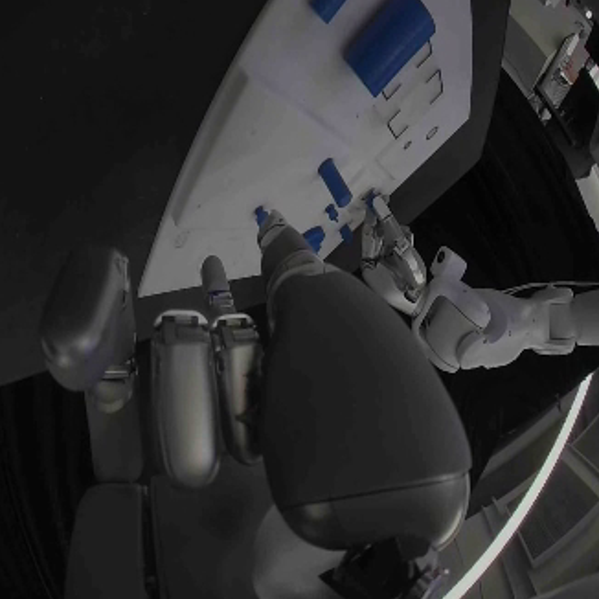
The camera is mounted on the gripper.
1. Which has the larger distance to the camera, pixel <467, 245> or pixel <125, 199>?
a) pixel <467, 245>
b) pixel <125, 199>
a)
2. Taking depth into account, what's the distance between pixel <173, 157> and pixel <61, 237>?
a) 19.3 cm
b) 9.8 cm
b)
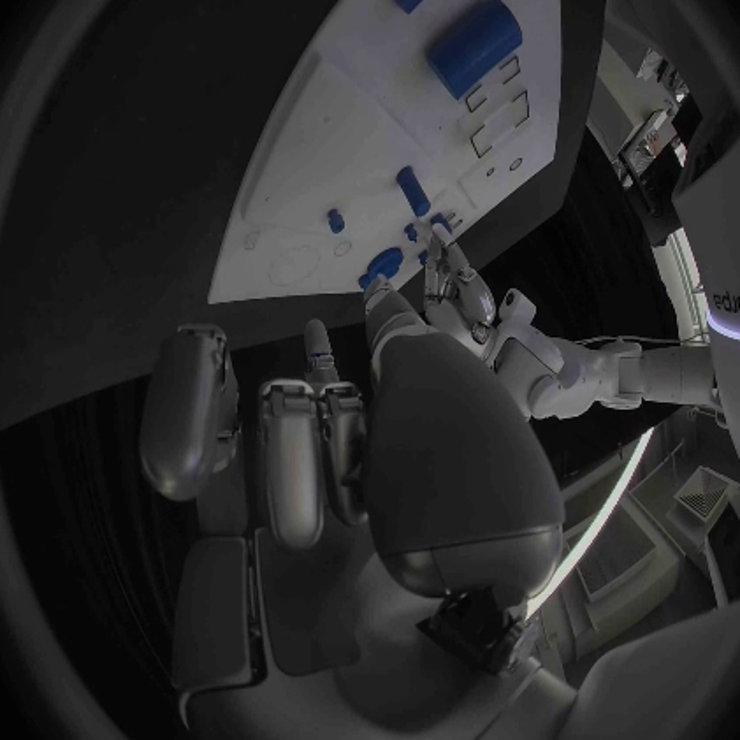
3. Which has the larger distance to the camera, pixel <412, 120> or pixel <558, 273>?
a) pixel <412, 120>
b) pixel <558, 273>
b)
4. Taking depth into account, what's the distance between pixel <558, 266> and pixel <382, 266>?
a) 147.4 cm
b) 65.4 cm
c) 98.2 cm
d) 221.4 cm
a)
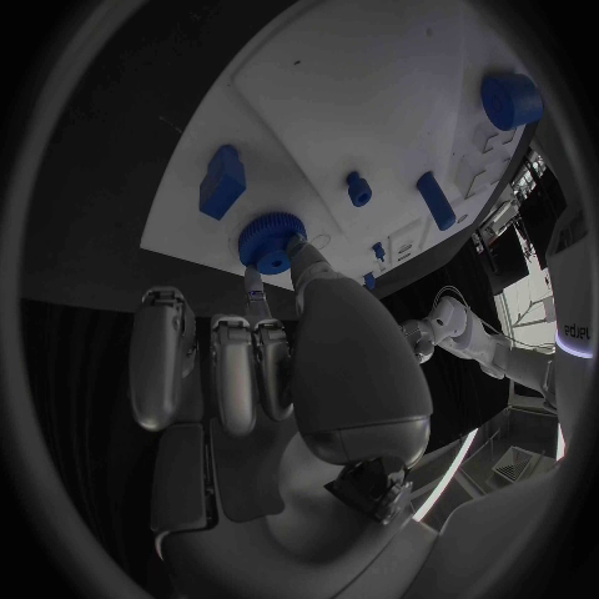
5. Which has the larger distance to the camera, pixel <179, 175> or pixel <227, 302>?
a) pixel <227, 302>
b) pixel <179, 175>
a)
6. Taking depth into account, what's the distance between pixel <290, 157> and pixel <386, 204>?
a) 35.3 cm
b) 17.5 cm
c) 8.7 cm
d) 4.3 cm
c)
